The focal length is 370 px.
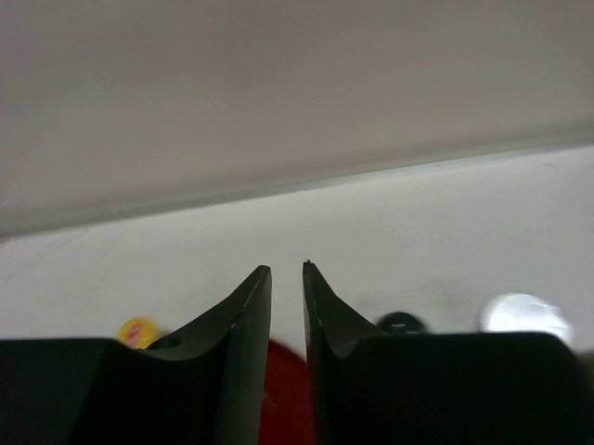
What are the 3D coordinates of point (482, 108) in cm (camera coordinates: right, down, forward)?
(24.6, -15.7, 48.6)

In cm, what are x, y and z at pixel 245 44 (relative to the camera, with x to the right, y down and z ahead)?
(-5.9, -20.0, 40.1)

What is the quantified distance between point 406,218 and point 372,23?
9.89 inches

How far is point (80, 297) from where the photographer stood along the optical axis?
1.818ft

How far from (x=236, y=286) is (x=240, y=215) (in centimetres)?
12.1

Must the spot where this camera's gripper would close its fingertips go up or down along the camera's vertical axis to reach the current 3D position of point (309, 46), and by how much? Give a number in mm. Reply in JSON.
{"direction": "up", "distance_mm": 219}

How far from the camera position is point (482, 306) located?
425 mm

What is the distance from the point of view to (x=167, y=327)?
495 mm

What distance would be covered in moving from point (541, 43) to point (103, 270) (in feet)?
2.19

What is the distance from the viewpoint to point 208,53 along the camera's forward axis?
408mm

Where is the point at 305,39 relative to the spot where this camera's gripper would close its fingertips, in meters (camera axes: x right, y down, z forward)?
(0.013, -0.223, 0.248)

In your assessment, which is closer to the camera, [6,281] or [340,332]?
[340,332]

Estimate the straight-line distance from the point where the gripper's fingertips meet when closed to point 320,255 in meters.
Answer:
0.36

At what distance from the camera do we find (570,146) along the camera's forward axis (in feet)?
1.71

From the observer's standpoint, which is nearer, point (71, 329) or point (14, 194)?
point (71, 329)

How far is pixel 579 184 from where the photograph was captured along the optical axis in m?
0.48

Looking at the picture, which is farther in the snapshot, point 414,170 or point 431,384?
point 414,170

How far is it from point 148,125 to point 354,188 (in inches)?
12.07

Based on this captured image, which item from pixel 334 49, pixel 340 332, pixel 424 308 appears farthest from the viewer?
pixel 424 308

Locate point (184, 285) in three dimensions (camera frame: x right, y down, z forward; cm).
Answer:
(-16.5, 8.6, 52.7)

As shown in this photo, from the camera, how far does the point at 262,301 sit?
11.0cm

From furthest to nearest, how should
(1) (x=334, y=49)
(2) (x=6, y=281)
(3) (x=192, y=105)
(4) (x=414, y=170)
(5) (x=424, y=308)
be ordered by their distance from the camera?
(2) (x=6, y=281) > (4) (x=414, y=170) > (3) (x=192, y=105) > (5) (x=424, y=308) > (1) (x=334, y=49)

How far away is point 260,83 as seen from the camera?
0.44 meters

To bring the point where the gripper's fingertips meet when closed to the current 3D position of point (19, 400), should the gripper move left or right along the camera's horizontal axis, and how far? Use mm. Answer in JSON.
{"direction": "left", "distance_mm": 19}

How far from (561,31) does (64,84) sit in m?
0.57

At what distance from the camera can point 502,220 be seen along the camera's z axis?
479 millimetres

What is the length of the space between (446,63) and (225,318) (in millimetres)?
444
